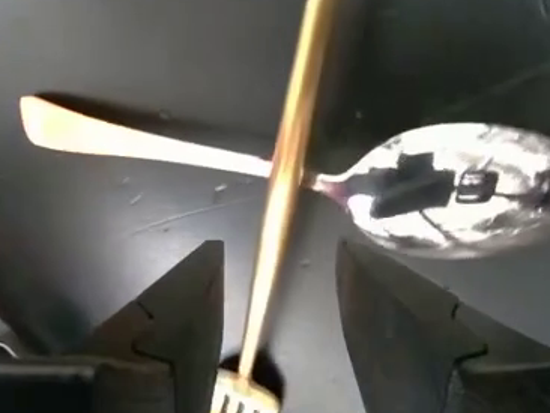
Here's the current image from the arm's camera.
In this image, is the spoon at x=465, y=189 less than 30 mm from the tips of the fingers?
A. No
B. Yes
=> A
